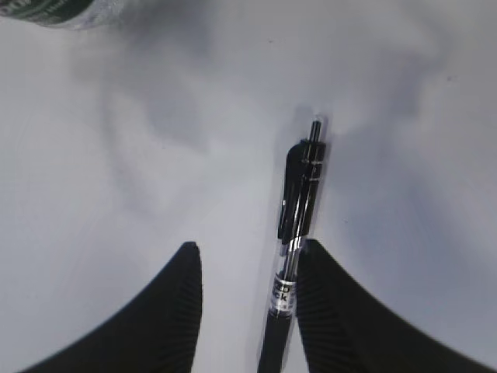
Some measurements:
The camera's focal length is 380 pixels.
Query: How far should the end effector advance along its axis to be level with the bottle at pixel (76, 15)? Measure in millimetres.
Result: 65 mm
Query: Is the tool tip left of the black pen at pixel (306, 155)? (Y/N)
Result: Y
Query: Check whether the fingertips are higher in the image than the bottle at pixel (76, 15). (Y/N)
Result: N
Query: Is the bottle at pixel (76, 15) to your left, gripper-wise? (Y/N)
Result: Y
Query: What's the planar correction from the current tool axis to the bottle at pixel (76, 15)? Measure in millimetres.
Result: left by 65 mm, up by 67 mm
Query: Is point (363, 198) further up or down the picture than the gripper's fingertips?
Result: up
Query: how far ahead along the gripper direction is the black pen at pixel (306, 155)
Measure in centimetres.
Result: 5.7 cm
